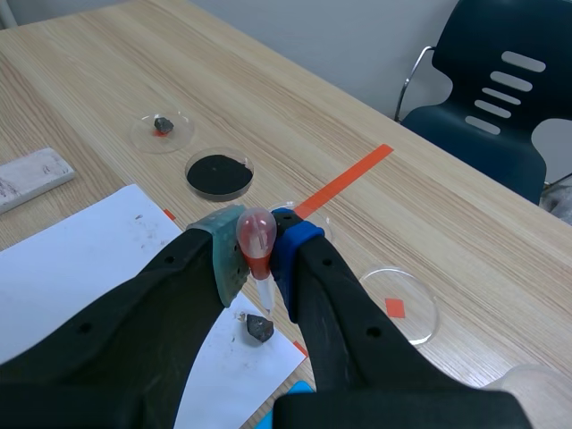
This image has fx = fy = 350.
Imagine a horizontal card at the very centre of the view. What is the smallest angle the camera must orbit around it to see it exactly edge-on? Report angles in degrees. 52
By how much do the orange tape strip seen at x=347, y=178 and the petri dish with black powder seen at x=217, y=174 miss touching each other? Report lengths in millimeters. 65
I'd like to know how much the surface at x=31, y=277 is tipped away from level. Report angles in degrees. 0
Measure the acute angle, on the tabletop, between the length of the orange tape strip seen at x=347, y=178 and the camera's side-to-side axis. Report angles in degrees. 44
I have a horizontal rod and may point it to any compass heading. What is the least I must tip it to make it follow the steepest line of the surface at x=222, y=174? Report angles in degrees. 5
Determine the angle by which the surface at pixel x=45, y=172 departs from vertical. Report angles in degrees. 88
